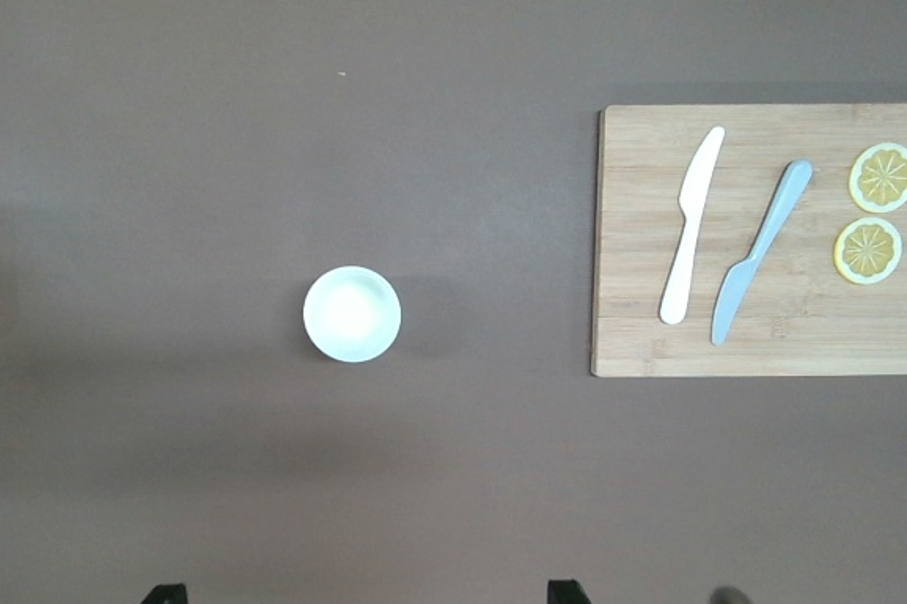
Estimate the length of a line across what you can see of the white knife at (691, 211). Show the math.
Actual size ≈ 17.0 cm
Endpoints: (667, 323), (709, 131)
Size in the image = √((709 − 667)² + (323 − 131)²) = 197 px
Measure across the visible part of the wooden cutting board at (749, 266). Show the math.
Actual size ≈ 23.7 cm
Endpoints: (749, 106), (749, 375)
Size in the image = 375 − 106 = 269 px
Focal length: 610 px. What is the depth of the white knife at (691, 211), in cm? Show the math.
Distance = focal length × actual size ÷ size in the image = 610 × 17.0 ÷ 197 = 52.6 cm
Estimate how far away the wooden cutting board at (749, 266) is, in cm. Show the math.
Distance = focal length × actual size ÷ size in the image = 610 × 23.7 ÷ 269 = 53.7 cm
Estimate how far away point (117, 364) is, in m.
0.568
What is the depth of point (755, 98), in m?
0.535
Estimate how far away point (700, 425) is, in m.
0.577
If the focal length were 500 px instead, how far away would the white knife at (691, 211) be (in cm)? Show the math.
Distance = focal length × actual size ÷ size in the image = 500 × 17.0 ÷ 197 = 43.1 cm
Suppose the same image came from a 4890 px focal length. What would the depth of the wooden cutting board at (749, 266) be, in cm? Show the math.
Distance = focal length × actual size ÷ size in the image = 4890 × 23.7 ÷ 269 = 430.8 cm
